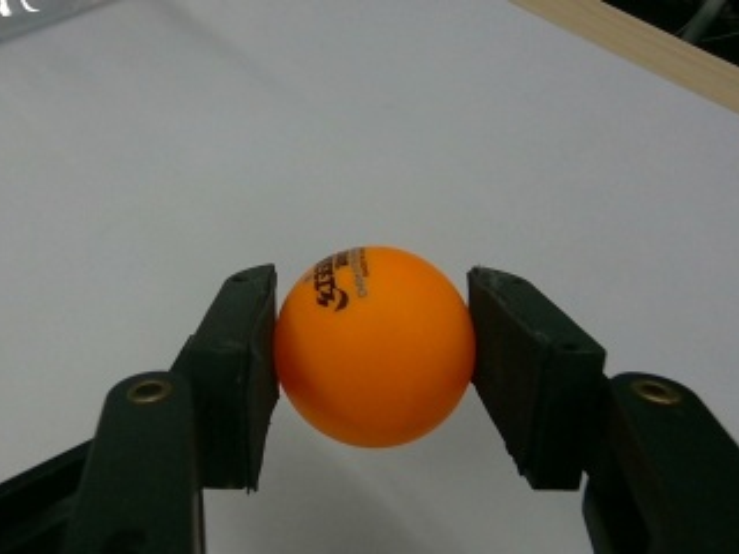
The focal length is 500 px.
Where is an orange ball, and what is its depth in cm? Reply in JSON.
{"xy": [375, 338], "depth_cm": 8.1}
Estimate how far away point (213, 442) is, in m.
0.074
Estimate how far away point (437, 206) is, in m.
0.214
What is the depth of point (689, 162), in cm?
24.0
